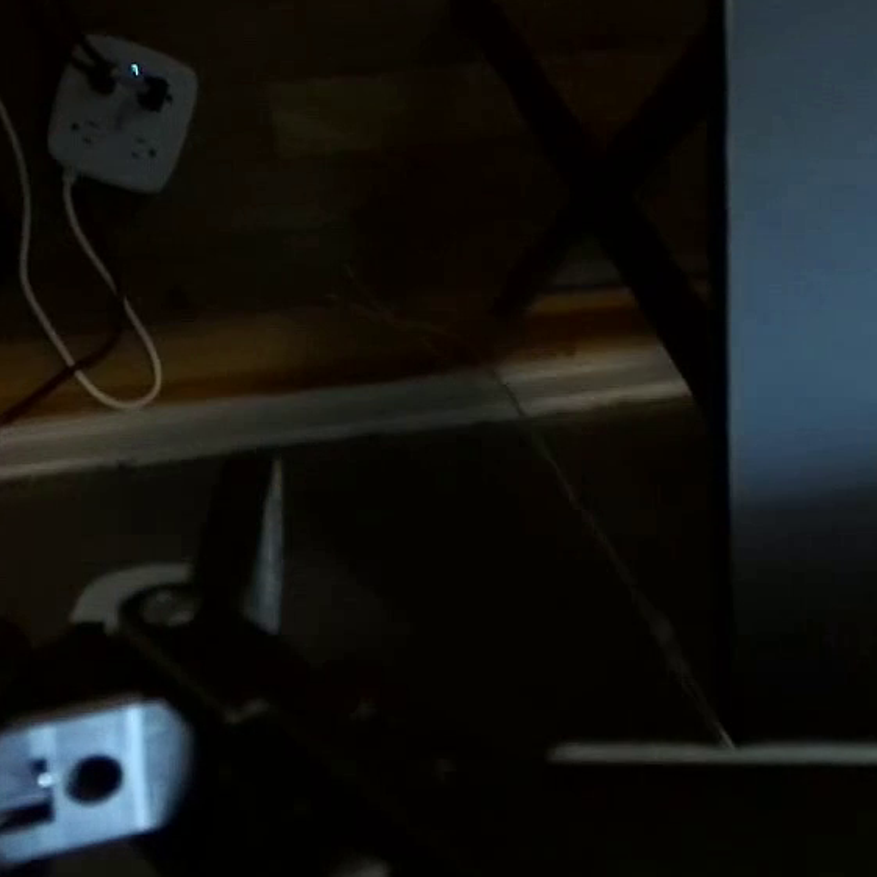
<question>Does the white square power strip at pixel (116, 139) fit in 6 cm of space side to side? Return a boolean.</question>
<answer>False</answer>
